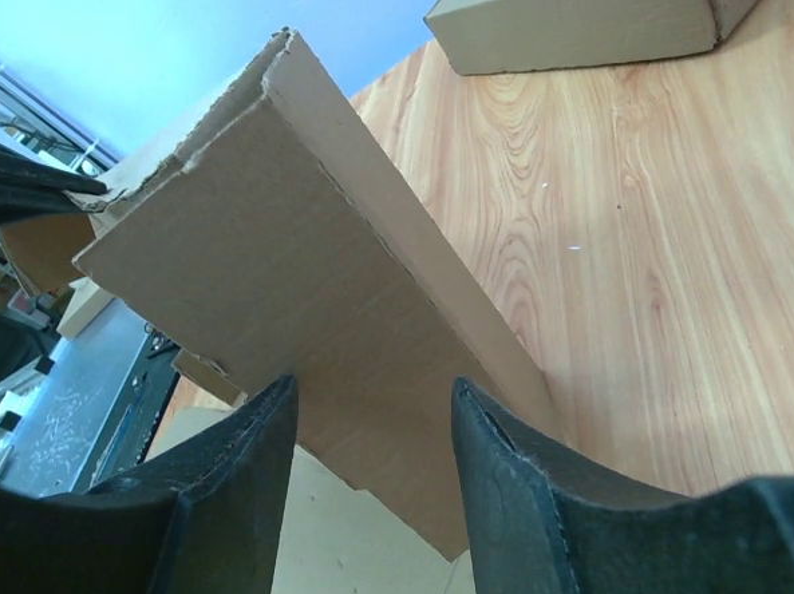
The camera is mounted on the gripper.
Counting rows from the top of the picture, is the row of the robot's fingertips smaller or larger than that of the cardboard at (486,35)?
larger
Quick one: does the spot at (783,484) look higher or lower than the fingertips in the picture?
lower
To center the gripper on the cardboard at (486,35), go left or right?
right
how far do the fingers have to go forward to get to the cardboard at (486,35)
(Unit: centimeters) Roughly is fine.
about 37 centimeters
